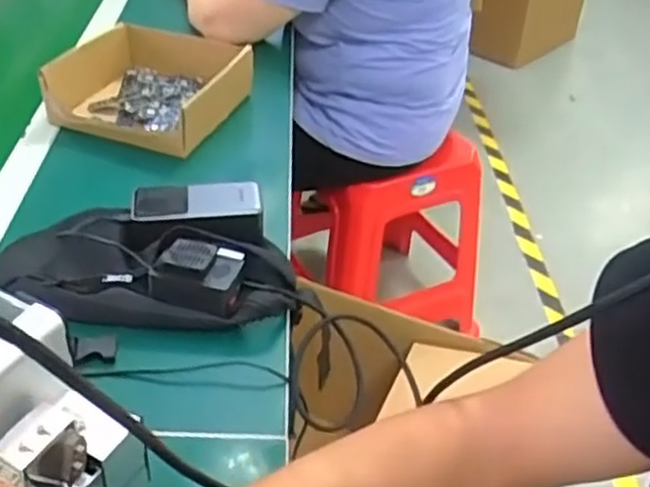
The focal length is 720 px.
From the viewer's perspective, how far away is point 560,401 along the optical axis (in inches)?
14.89

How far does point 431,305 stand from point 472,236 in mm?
182

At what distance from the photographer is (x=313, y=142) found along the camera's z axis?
4.554 feet

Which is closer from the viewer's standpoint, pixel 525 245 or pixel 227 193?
pixel 227 193

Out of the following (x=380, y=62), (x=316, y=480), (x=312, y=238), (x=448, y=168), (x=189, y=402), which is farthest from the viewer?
(x=312, y=238)

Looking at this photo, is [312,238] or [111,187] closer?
[111,187]

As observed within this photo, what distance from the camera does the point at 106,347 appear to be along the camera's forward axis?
61.7 cm

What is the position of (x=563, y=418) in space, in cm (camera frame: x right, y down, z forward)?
(12.3, 9.0, 38.0)

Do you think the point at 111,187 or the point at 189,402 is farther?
the point at 111,187

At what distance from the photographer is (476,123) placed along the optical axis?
287.1 centimetres

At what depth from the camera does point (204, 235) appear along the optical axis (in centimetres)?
69.8

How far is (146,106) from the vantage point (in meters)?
0.975

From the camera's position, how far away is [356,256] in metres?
1.591

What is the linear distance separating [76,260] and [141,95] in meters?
0.403

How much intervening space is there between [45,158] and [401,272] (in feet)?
4.379

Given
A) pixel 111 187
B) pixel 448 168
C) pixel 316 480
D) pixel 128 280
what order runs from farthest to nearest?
pixel 448 168
pixel 111 187
pixel 128 280
pixel 316 480

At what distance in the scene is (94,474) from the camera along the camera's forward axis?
44.5 cm

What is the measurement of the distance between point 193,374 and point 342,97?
2.652ft

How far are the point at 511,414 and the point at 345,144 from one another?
1004mm

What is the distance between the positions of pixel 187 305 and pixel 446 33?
81.9cm

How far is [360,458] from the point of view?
37.8 cm

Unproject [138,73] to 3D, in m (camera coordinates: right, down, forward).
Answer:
(-0.283, -0.259, 1.079)

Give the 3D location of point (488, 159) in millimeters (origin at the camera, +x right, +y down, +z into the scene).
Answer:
(571, -292, 2557)
